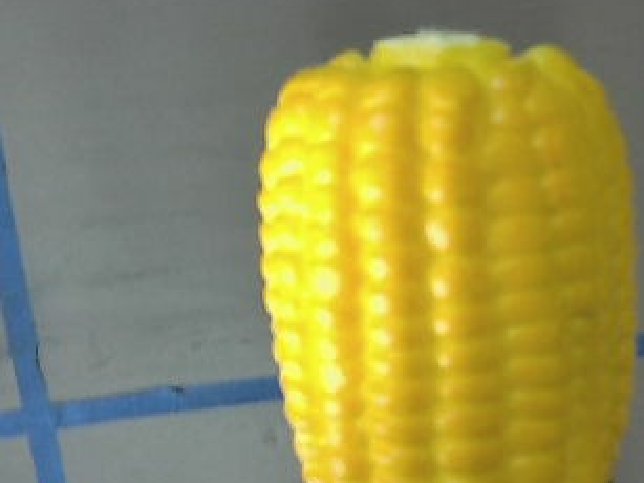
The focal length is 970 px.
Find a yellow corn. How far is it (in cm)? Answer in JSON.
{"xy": [445, 198], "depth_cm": 11.5}
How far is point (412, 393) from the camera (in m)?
0.12
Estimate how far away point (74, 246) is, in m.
0.34
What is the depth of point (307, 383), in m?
0.13
